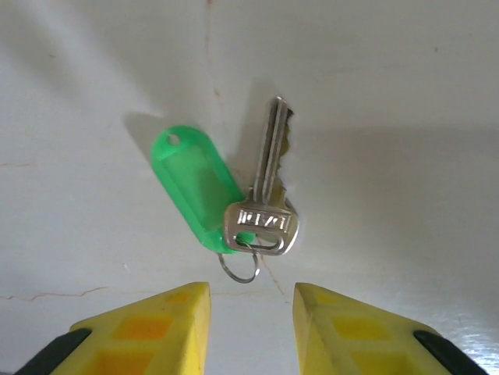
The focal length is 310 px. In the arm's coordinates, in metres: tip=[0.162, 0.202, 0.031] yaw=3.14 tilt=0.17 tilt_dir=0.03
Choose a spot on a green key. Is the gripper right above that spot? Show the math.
Green key: at (196, 191)
Where the gripper would land: (261, 255)
Offset right in the picture ≈ -0.022 m
Offset up in the picture ≈ 0.026 m
Picture right, in the arm's axes = (cos(yaw), sin(yaw)) = (cos(3.14), sin(3.14)) = (-1.000, 0.002)
Picture up, in the arm's axes = (-sin(yaw), cos(yaw)) = (-0.002, -1.000)
Move = offset right × picture right + offset up × picture up = -0.022 × (-1.000, 0.002) + 0.026 × (-0.002, -1.000) = (0.022, -0.026) m
Target = tip + move = (0.162, 0.202) + (0.022, -0.026) = (0.184, 0.176) m
Length of the move = √(0.022² + (-0.026)²) = 0.034 m
Lined up (within 0.02 m)? 0.034 ≥ 0.02, so no
